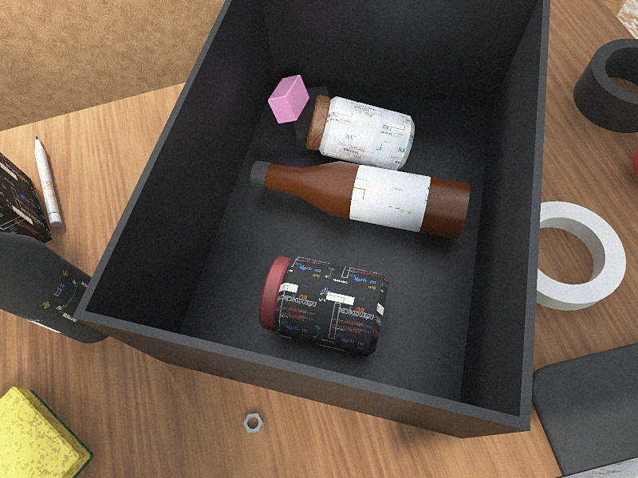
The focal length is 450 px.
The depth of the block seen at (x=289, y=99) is 51 centimetres.
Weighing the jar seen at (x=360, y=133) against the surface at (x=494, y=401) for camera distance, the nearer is the surface at (x=494, y=401).
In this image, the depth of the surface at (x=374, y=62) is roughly 55 centimetres.
